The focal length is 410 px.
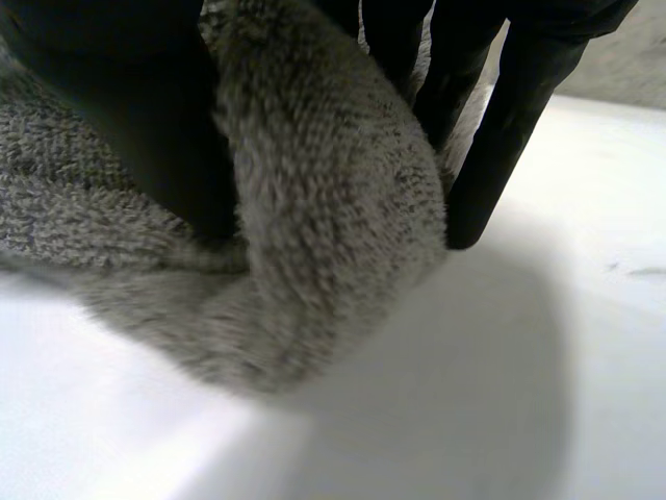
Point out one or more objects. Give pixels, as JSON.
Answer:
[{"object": "towel", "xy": [322, 209]}]

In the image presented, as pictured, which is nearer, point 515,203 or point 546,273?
point 546,273

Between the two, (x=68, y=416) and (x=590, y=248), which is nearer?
(x=68, y=416)

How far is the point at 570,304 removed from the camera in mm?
293

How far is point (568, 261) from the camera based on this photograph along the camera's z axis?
32.4cm

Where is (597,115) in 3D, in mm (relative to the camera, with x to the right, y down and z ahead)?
(341, -167, 515)

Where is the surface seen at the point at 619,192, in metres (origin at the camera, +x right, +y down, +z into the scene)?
(0.279, -0.052, 0.391)

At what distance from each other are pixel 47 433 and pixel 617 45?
2.309ft

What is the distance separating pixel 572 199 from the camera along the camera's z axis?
38.4 centimetres

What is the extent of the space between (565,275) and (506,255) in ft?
0.15

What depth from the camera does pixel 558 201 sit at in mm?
382

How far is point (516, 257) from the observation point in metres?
0.33

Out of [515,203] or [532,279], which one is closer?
[532,279]

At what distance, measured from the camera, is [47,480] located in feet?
0.69

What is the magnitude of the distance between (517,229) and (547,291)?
0.07 meters

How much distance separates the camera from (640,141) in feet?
1.51

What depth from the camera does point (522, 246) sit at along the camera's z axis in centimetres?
33.8
